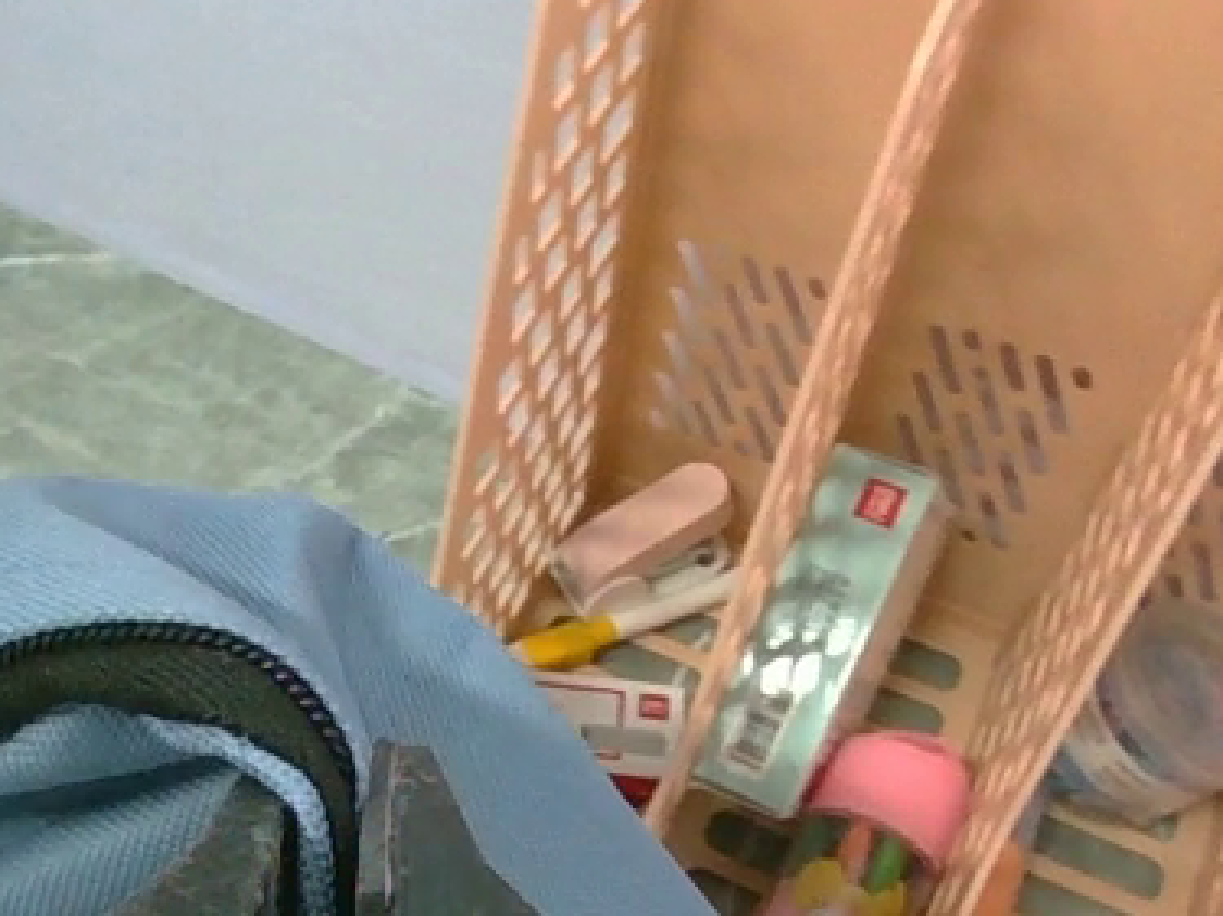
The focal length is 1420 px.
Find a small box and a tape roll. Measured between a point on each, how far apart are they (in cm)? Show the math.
Small box: at (807, 627), depth: about 42.7 cm
Tape roll: at (1169, 709), depth: about 42.8 cm
Offset across the image: about 11.4 cm
Depth offset = 42.8 - 42.7 = 0.1 cm
Straight-line distance = sqrt(offset across the image^2 + depth offset^2) = sqrt(11.4^2 + 0.1^2) = 11.4 cm
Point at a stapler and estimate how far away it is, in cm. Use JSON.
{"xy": [640, 532], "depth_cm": 49.4}
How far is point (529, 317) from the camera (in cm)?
38.0
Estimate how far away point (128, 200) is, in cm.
63.2
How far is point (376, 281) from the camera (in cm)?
57.8
